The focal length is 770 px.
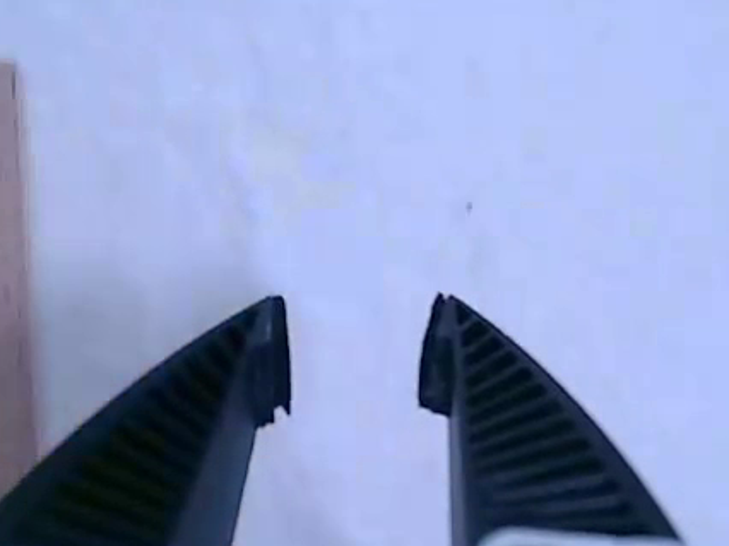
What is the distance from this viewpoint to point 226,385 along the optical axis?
10.7 centimetres

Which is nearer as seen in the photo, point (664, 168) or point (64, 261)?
point (64, 261)

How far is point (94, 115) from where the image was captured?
171mm

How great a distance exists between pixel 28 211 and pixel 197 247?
0.117 ft

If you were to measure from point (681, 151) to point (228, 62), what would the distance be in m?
0.113

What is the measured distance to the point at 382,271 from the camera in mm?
175

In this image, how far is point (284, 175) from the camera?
0.175 m

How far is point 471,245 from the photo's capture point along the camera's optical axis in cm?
18.0

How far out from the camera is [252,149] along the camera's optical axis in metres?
0.175

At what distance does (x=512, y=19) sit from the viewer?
0.190m

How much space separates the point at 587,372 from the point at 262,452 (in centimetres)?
7.5

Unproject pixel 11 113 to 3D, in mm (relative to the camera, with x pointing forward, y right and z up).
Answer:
(161, -75, 34)

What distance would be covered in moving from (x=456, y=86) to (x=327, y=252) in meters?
0.052

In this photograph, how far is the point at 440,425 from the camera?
0.172 meters

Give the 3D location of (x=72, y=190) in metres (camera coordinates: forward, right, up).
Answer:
(0.167, -0.064, 0.018)

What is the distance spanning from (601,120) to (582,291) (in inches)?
1.70

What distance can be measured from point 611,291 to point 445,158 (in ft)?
0.164

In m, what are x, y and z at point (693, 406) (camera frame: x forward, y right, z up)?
(0.181, 0.076, -0.031)

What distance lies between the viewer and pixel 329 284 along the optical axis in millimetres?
173

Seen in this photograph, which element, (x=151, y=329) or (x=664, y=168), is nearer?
(x=151, y=329)
